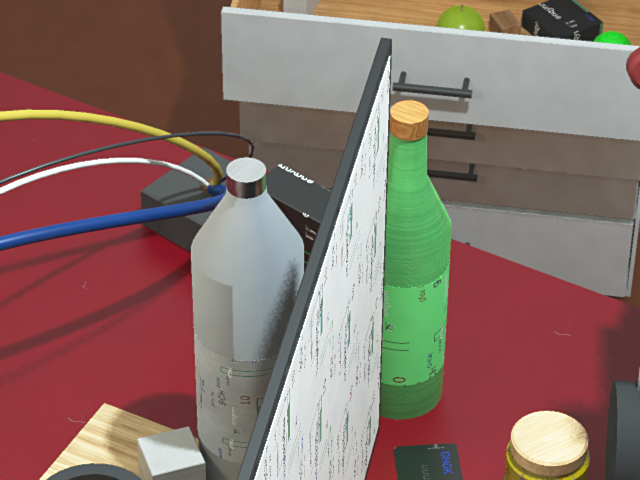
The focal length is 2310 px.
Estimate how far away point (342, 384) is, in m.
1.60
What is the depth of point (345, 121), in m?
3.20
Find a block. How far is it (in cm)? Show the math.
Position in the image: (170, 456)
Opposite edges: (138, 453), (200, 453)
Size in the image = 200 - 138 = 62 px
True size ≈ 5.1 cm
Distance from the camera = focal length × true size / size in the image = 2310 × 5.1 / 62 = 190.0 cm
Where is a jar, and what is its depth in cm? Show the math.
Position in the image: (547, 448)
Opposite edges: (508, 445), (587, 445)
Size in the image = 587 - 508 = 79 px
True size ≈ 6.1 cm
Distance from the camera = focal length × true size / size in the image = 2310 × 6.1 / 79 = 178.4 cm
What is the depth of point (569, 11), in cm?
317.9
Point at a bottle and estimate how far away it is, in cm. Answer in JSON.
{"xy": [413, 272], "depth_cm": 187.4}
